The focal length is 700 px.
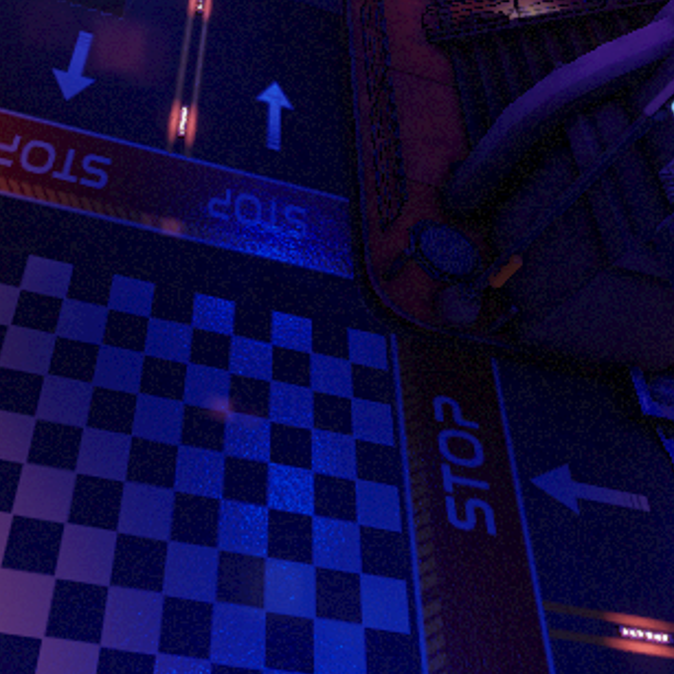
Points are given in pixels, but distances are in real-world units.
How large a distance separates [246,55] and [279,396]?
11317 mm

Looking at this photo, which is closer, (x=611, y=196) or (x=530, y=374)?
(x=611, y=196)

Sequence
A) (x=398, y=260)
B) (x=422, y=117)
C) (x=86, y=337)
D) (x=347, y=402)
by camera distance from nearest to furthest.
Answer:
(x=86, y=337) → (x=347, y=402) → (x=398, y=260) → (x=422, y=117)

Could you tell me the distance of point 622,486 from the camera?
17.5 meters

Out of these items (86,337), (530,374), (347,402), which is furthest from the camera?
(530,374)

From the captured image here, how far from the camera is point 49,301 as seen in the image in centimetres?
1353

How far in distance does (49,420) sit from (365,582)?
654 centimetres

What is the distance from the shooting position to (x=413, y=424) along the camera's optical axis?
15886 mm

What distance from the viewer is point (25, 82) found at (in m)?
16.4

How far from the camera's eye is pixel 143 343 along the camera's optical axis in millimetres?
13998

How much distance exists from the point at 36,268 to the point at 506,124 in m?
11.6

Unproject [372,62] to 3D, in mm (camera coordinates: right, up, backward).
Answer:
(918, 8461, -21847)

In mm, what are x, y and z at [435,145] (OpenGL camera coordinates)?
(2693, 5658, -21399)

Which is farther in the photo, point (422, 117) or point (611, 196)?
point (422, 117)

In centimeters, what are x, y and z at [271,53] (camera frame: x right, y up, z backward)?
(-209, 865, -2104)

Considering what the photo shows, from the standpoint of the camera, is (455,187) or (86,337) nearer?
(86,337)

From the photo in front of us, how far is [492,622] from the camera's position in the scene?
46.7 ft

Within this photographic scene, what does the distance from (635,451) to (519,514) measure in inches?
160

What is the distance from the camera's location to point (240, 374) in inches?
576

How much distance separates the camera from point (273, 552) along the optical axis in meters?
13.0

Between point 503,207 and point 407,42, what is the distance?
792 cm

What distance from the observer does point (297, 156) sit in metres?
19.0

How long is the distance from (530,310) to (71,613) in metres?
12.2
